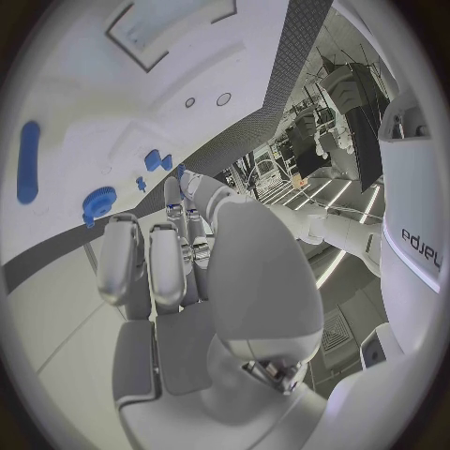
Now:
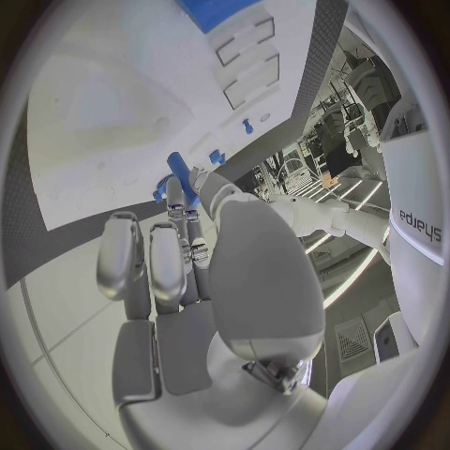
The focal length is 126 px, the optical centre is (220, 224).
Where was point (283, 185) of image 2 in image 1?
[254, 188]
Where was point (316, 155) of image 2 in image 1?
[287, 157]
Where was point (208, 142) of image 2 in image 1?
[135, 140]
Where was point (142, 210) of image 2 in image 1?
[83, 232]
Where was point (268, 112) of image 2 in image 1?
[228, 92]
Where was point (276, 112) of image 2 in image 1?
[241, 94]
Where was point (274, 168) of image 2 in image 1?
[244, 170]
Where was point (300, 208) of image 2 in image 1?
hidden
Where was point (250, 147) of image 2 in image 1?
[211, 146]
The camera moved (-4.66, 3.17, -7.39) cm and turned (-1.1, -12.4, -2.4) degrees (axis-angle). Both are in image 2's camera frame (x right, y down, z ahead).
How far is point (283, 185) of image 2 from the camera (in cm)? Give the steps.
Same point in image 1: (254, 188)
Lens distortion: too large to triangulate
Depth ≈ 79.4 cm
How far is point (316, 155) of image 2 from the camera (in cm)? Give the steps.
Same point in image 1: (287, 157)
Lens distortion: too large to triangulate
Depth ≈ 249.6 cm
